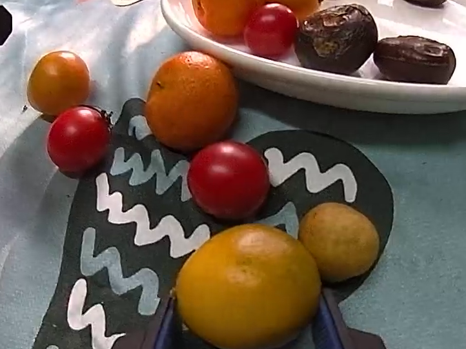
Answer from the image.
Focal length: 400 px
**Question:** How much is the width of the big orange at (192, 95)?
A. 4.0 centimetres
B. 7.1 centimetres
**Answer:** A.

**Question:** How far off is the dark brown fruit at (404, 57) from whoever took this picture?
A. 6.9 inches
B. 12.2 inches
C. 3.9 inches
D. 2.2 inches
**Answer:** A.

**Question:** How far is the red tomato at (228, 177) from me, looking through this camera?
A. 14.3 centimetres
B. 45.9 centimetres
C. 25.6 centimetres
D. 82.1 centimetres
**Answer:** A.

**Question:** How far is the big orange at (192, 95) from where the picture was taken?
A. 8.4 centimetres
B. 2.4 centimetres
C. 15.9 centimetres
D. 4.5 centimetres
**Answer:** C.

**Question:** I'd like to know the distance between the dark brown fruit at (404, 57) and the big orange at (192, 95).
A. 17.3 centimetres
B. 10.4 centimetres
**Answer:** B.

